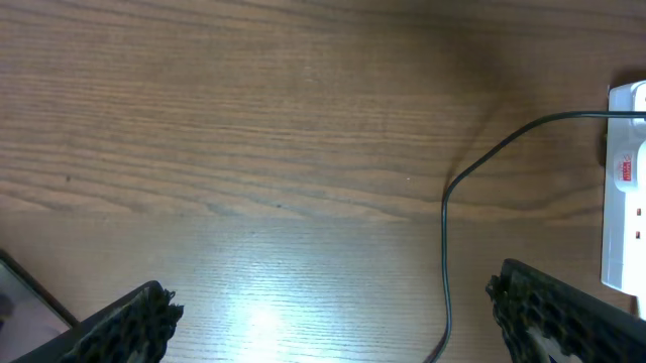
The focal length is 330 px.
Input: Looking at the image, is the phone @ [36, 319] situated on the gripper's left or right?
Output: left
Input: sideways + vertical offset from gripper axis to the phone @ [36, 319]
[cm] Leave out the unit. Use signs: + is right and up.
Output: [-30.0, -20.5]
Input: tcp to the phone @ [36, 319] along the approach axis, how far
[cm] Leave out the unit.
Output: 17.7
